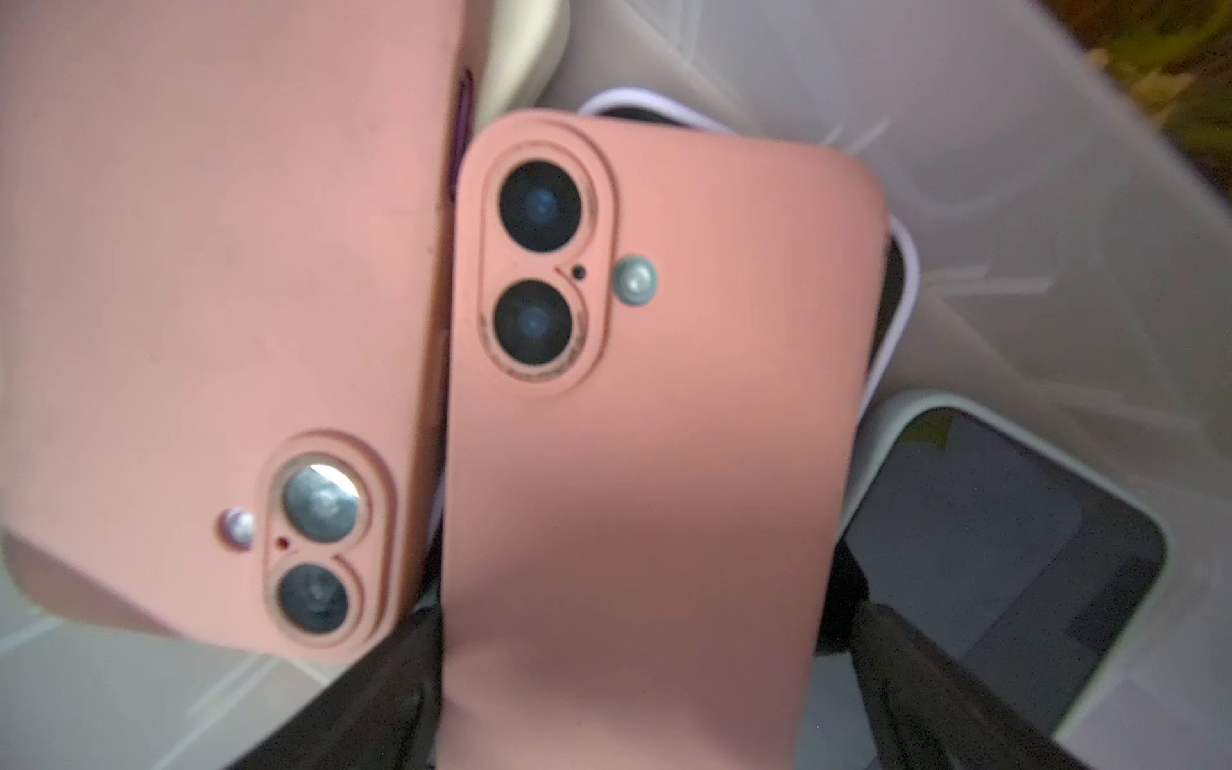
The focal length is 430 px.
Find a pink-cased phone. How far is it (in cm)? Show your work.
Position in the image: (669, 263)
Edge pixels: (448, 438), (848, 454)
Size in pixels = sqrt((848 - 448)^2 + (454 - 438)^2) = 400 px
Real size ≈ 7.1 cm
Depth = focal length * real size / size in pixels = 430 * 7.1 / 400 = 7.6 cm
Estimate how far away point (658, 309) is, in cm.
7.4
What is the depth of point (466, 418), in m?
0.077
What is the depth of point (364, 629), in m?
0.081
